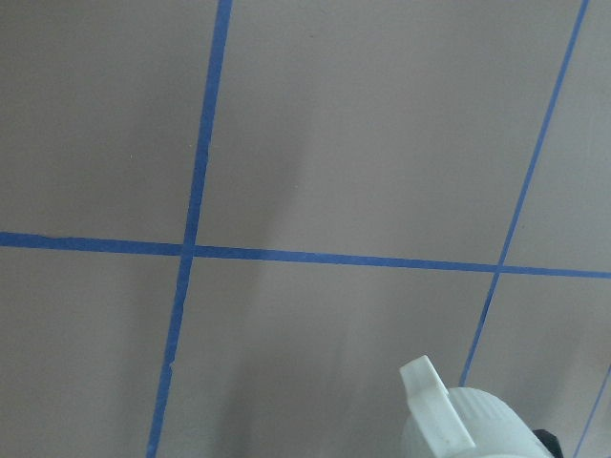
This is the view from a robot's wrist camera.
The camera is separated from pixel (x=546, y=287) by 61.8 cm.
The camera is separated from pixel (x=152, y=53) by 30.6 cm.
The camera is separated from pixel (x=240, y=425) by 42.9 cm.
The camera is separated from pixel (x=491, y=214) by 51.9 cm.
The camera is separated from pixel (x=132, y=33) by 29.7 cm.
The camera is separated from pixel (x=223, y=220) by 36.5 cm.
